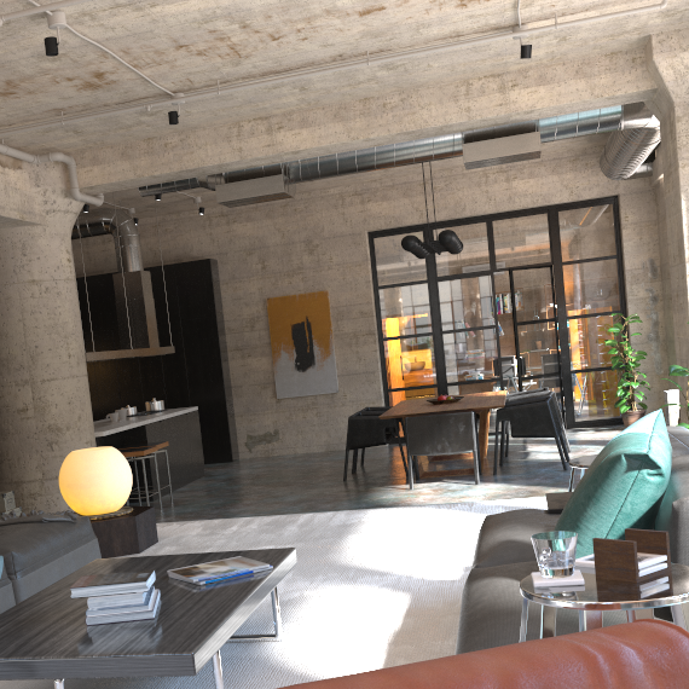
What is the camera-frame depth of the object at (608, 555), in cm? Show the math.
Edges: (539, 560), (668, 553)
True span across the view ≈ 26.6 cm
Apparent span = √((668 - 539)² + (560 - 553)²) = 129 px
Focal length ≈ 1070 px
Distance = focal length × true span / apparent span = 1070 × 26.6 / 129 = 220.6 cm
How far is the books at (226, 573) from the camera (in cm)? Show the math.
Edges: (172, 580), (267, 563)
True span across the view ≈ 36.7 cm
Apparent span = √((267 - 172)² + (580 - 563)²) = 97 px
Distance = focal length × true span / apparent span = 1070 × 36.7 / 97 = 404.8 cm
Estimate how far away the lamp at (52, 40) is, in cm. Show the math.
Edges: (58, 9), (55, 56)
True span across the view ≈ 27.1 cm
Apparent span = √((58 - 55)² + (56 - 9)²) = 47 px
Distance = focal length × true span / apparent span = 1070 × 27.1 / 47 = 617.0 cm
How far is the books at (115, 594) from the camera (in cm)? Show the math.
Edges: (73, 597), (157, 589)
True span across the view ≈ 28.8 cm
Apparent span = √((157 - 73)² + (597 - 589)²) = 84 px
Distance = focal length × true span / apparent span = 1070 × 28.8 / 84 = 366.9 cm
